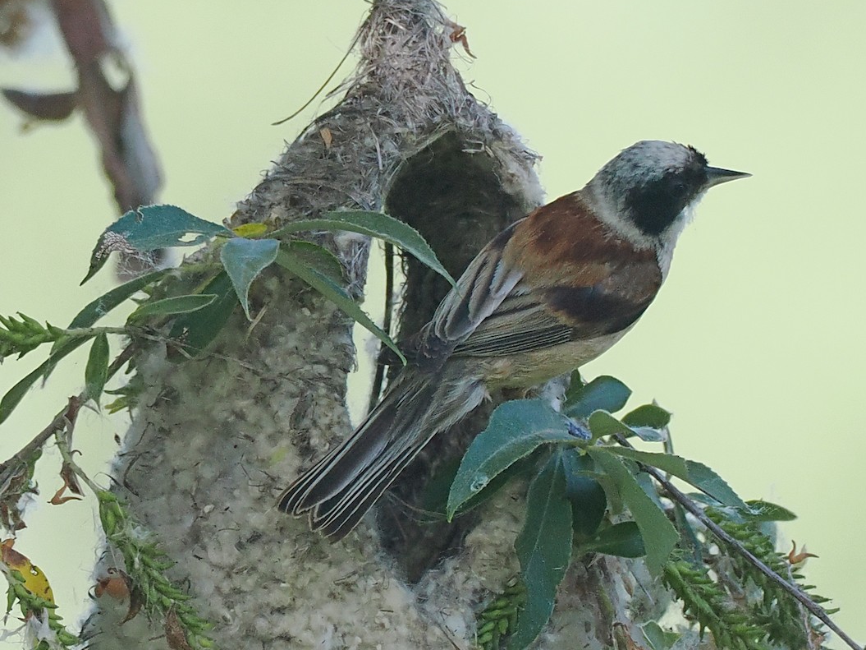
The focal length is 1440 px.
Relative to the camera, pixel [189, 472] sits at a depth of 250 mm.
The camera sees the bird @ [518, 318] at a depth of 279 mm.
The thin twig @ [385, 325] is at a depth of 318 mm.
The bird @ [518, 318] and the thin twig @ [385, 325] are 48 mm apart.
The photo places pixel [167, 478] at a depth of 250 mm.
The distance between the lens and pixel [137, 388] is 256 mm.
